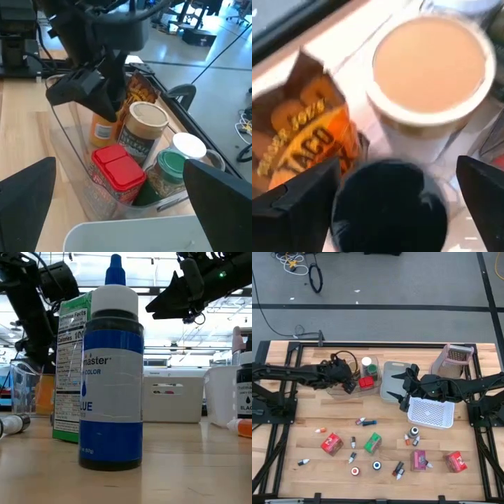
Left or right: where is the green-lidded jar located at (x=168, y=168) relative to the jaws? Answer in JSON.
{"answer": "right"}
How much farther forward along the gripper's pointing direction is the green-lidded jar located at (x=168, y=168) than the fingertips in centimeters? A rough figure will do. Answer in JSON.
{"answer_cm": 13}
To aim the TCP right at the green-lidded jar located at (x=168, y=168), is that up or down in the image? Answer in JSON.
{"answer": "down"}
